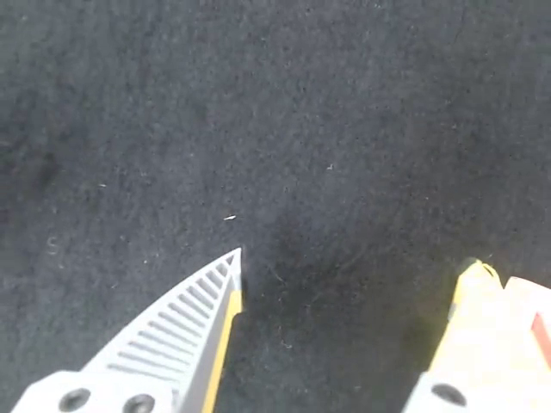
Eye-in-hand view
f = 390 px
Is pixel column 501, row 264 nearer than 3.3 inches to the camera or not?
No.

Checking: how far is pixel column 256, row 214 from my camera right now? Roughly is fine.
Approx. 6 inches.

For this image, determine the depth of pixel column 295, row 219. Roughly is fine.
Approx. 6 inches.

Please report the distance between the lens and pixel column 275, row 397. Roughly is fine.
Approx. 6 inches.

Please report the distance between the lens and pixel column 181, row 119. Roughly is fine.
Approx. 6 inches.

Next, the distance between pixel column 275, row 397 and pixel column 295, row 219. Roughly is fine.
Approx. 3 inches.

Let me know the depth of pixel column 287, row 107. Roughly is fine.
Approx. 6 inches.

